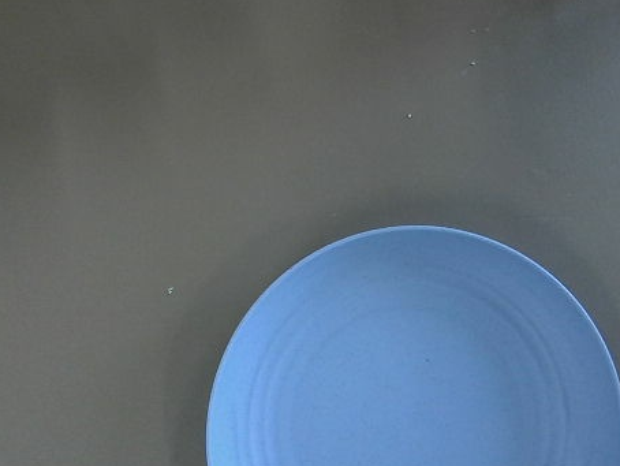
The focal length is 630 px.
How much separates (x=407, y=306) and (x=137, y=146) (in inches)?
7.17

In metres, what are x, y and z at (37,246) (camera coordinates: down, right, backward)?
(0.008, -0.158, -0.363)

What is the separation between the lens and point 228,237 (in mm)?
369

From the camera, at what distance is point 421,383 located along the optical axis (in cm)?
36.3

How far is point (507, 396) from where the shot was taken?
14.27 inches

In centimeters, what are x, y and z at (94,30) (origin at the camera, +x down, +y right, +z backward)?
(-11.9, -12.7, -37.1)

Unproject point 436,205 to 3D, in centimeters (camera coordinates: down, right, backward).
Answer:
(-1.6, 7.4, -37.6)

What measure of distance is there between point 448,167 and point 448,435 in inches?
6.08

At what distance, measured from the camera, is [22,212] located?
363 millimetres

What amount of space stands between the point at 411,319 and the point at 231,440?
0.122 metres

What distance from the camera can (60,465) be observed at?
0.356 metres

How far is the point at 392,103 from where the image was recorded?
378 millimetres

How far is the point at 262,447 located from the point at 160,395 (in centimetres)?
6.6

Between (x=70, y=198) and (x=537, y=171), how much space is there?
0.275 meters

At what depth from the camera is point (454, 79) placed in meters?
0.381

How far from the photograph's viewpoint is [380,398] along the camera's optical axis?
1.188 ft

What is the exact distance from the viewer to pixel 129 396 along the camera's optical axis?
1.184 feet

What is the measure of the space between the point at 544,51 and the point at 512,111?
41mm
